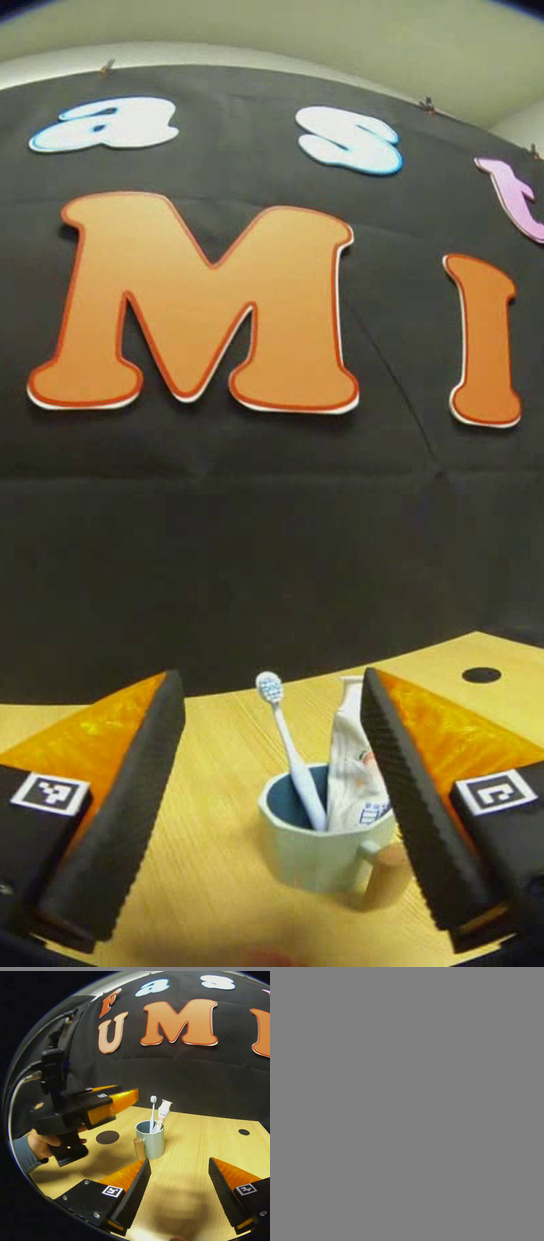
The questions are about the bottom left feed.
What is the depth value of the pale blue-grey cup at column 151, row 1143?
The depth is 29.7 centimeters.
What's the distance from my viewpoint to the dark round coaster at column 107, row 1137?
Roughly 46.0 centimeters.
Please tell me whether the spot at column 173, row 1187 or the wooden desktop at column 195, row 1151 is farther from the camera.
The farther one is the wooden desktop at column 195, row 1151.
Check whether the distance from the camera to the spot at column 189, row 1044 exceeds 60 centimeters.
no
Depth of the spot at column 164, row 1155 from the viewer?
Looks like 32.9 centimeters.
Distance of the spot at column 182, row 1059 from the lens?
The spot at column 182, row 1059 sits about 47.4 centimeters away.
